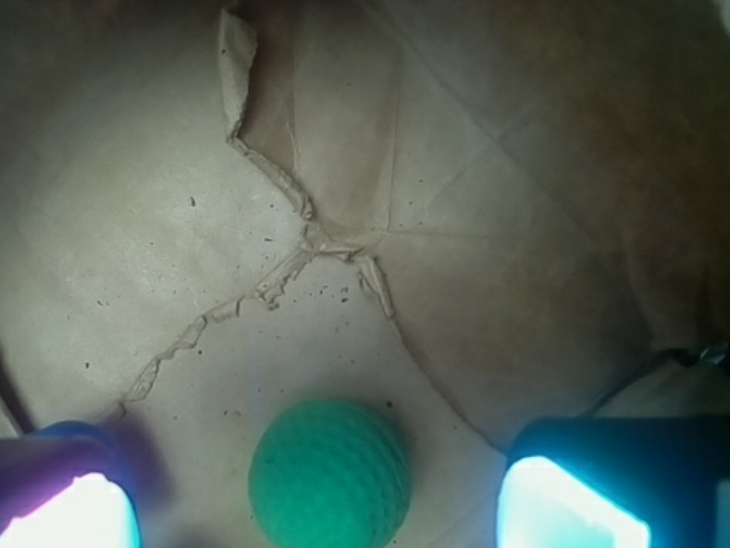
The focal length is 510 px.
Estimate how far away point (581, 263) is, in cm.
13.7
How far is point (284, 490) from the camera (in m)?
0.115
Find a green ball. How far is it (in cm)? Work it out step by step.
Location: (332, 482)
Edge pixels: (249, 483), (411, 483)
Size in pixels = 411 - 249 = 162 px
True size: about 3.9 cm
Distance from the camera = focal length * true size / size in pixels = 510 * 3.9 / 162 = 12.3 cm
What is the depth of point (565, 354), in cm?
13.8
